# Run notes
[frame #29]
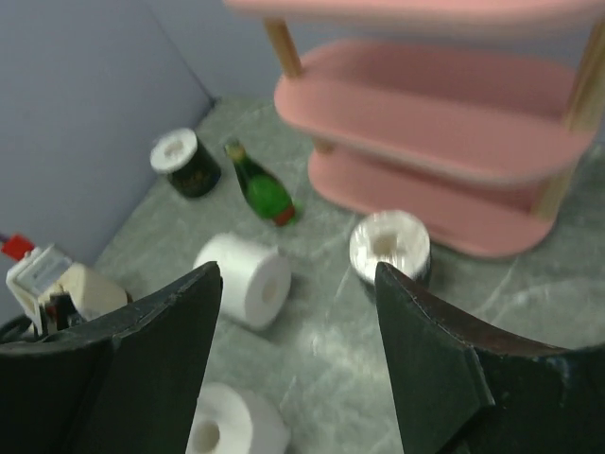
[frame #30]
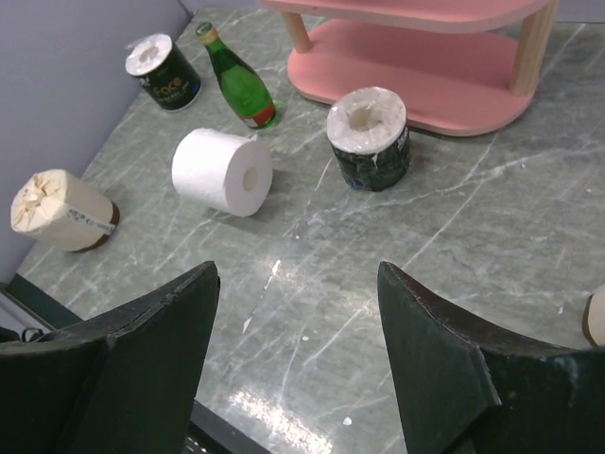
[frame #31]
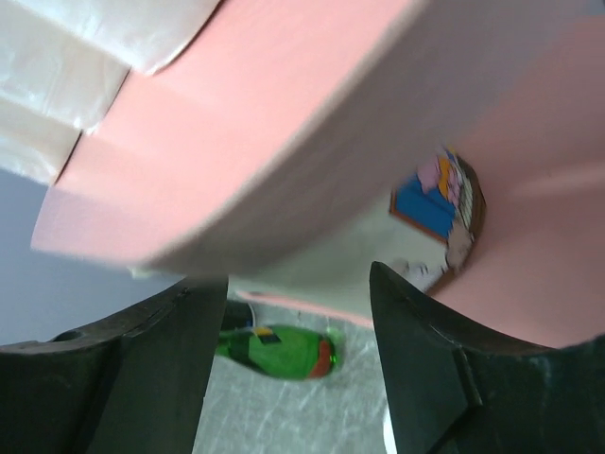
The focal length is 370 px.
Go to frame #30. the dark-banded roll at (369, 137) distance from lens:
0.443 meters
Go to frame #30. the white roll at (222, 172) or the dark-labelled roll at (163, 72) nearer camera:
the white roll
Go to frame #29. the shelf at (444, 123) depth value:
0.415 meters
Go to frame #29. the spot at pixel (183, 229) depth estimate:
0.728 meters
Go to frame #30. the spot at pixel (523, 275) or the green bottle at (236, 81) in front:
the spot at pixel (523, 275)
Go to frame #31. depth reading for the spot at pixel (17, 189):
0.615 meters
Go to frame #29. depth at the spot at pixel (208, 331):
0.131 meters
